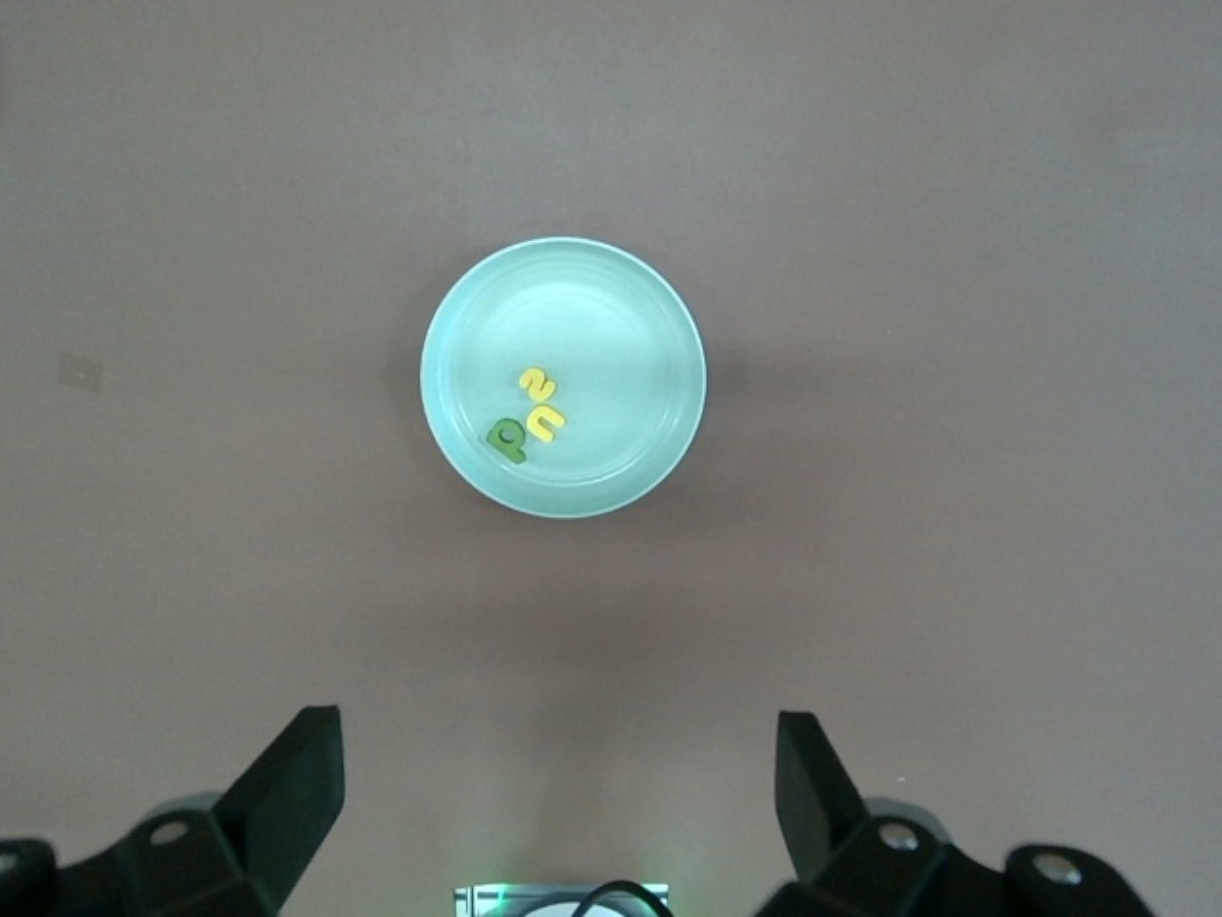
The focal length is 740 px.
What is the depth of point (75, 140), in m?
0.482
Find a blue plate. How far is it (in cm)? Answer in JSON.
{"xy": [562, 363], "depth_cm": 53.2}
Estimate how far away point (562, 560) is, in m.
0.577
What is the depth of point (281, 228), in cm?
50.2
